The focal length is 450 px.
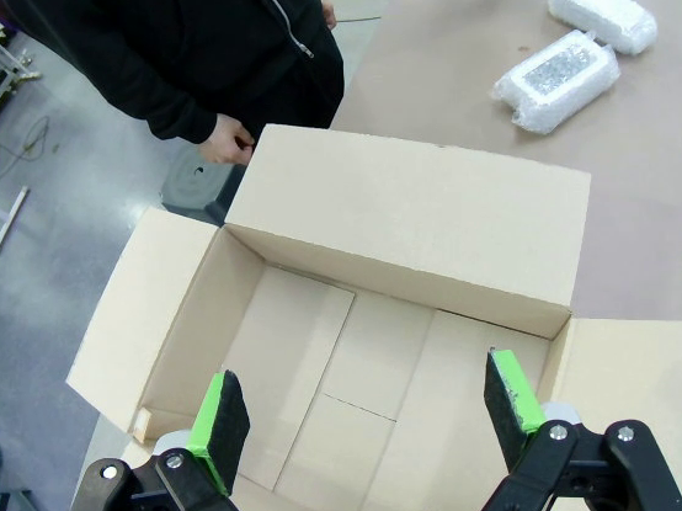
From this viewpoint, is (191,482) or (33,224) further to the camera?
(33,224)

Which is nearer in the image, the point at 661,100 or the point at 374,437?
the point at 374,437

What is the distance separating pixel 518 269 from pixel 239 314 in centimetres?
32.3

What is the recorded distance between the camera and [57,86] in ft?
9.60

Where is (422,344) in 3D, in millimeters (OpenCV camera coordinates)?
(84, 92, 448)

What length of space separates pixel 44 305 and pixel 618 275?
2455 millimetres

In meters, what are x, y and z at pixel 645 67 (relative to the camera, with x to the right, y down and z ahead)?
(0.431, -0.264, 0.483)

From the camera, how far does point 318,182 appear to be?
0.43 metres

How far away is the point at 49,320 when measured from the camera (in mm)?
1937

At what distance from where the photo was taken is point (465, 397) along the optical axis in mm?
414

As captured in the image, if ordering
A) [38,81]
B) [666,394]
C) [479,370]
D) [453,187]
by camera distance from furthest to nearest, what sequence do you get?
[38,81] → [479,370] → [453,187] → [666,394]

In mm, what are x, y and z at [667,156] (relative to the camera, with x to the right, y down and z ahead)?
(401, -119, 433)

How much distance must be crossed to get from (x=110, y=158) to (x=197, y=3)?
1.98 metres

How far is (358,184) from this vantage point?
16.30 inches

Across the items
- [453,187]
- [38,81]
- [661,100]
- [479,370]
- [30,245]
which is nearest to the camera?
[453,187]

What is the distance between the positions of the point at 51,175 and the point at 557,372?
3.00m

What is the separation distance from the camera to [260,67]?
2.358 feet

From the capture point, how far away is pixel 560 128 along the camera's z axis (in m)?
0.49

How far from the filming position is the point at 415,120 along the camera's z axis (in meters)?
0.56

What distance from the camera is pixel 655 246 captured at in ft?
1.33

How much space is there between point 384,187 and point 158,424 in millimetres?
340

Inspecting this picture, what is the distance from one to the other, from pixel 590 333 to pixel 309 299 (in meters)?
0.31

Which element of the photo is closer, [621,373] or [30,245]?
[621,373]
